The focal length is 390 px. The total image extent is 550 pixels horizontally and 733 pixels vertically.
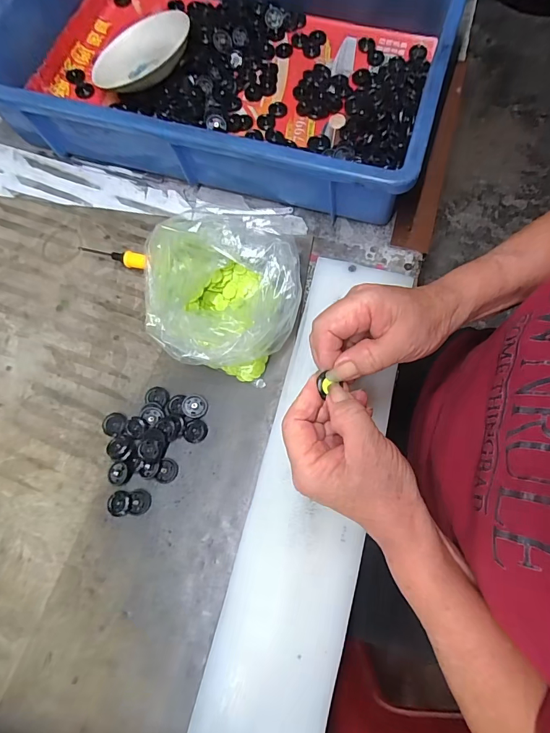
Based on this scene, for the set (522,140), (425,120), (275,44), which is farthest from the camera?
(522,140)

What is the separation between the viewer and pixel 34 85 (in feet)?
1.493

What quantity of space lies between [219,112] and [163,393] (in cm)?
30.2

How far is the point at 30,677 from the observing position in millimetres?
301

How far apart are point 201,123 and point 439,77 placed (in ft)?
0.784

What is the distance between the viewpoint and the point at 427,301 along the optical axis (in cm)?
24.9

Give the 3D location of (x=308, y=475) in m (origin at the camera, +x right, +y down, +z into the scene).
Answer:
(0.022, 0.065, 0.225)

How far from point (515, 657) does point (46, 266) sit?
48.8 centimetres

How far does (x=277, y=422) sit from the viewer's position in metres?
0.334

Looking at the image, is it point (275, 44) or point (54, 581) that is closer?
point (54, 581)

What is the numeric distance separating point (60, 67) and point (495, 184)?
1.066 meters

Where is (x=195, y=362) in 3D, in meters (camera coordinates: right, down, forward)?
(-0.058, -0.002, 0.314)

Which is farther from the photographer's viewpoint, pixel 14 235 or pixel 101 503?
pixel 14 235

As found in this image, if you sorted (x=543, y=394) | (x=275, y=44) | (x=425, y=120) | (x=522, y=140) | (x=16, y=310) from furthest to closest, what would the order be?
(x=522, y=140)
(x=275, y=44)
(x=16, y=310)
(x=425, y=120)
(x=543, y=394)

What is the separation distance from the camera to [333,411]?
238 millimetres

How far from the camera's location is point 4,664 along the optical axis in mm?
308

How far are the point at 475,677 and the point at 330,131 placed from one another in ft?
1.592

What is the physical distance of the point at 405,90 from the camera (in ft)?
1.320

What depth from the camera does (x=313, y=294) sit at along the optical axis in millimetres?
357

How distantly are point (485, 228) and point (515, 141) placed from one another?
11.78 inches

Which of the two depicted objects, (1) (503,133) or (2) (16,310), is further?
(1) (503,133)

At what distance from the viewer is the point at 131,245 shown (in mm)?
412

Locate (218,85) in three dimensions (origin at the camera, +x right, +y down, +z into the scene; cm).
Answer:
(-5.4, -30.0, 44.4)
